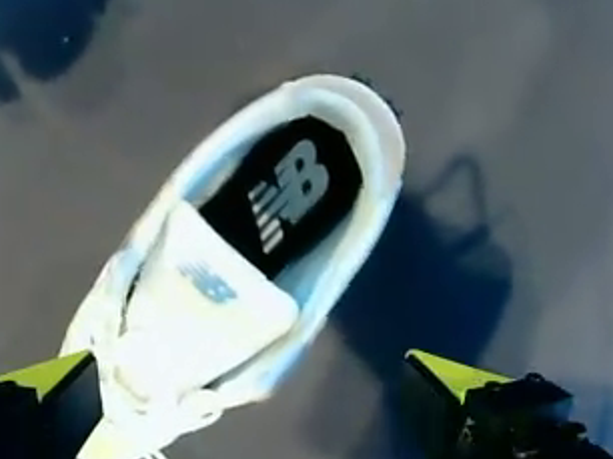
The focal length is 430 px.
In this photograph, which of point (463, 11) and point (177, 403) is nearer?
point (177, 403)

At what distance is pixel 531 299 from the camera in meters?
0.275

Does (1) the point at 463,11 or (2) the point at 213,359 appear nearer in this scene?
(2) the point at 213,359

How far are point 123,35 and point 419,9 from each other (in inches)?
8.07

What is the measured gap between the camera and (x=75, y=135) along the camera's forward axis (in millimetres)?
257

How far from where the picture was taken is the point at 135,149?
259 millimetres

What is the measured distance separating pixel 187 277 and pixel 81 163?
0.154 m

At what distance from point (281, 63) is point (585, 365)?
33.3 centimetres

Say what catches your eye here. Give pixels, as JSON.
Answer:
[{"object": "black insole", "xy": [287, 189]}]

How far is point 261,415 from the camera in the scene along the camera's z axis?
0.280 m

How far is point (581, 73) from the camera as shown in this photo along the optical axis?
25.8 cm

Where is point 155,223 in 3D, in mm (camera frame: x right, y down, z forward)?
(-65, -2, 175)

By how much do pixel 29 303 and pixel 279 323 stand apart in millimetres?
224

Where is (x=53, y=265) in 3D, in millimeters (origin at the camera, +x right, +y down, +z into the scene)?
(-181, 29, 266)

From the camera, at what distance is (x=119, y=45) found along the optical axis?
25.1cm

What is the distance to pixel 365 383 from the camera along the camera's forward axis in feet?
0.913

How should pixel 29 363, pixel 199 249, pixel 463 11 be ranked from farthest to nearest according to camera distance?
pixel 29 363 → pixel 463 11 → pixel 199 249

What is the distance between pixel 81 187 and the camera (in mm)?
261
